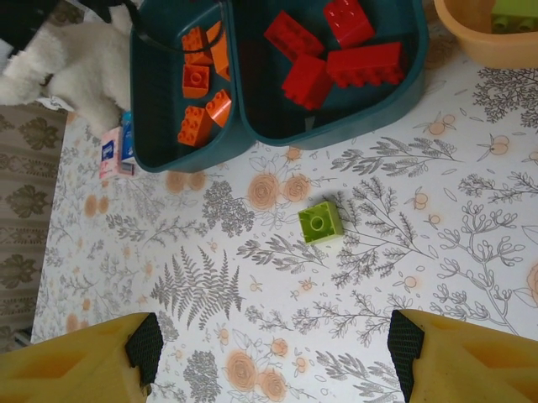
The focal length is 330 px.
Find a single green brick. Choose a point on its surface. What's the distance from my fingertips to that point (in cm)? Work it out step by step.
Where the fingertips would meet: at (275, 326), depth ≈ 9.3 cm
Single green brick: at (321, 222), depth ≈ 30.4 cm
Forward = object depth − fingertip depth = 30.4 − 9.3 = 21.1 cm
Right of the fingertips ≈ 4.5 cm
Down from the fingertips ≈ -1.6 cm
Straight-line distance = √(forward² + right² + down²) = √(21.1² + 4.5² + (-1.6)²) = 21.6 cm
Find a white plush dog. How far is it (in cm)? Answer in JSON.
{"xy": [59, 59], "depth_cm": 41.7}
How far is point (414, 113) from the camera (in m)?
0.284
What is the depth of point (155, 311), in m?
0.436
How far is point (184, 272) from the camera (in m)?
0.413
